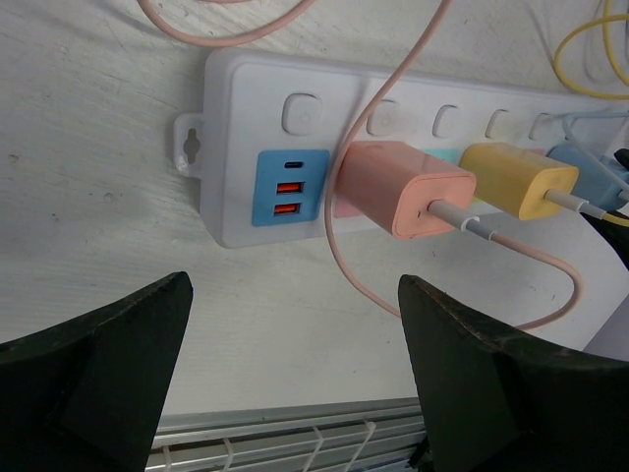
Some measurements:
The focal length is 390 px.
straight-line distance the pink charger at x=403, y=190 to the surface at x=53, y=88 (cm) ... 12.9
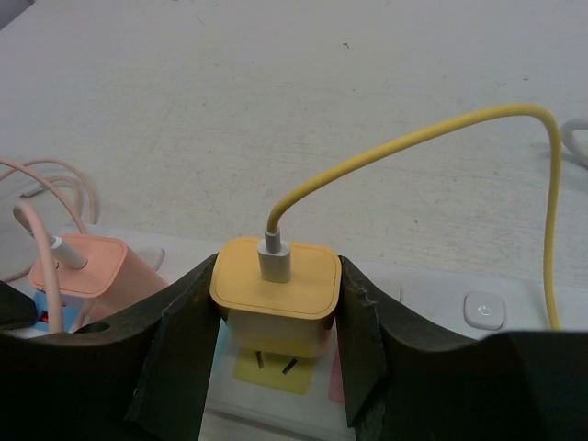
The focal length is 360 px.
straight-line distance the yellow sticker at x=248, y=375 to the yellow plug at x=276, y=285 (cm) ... 8.3
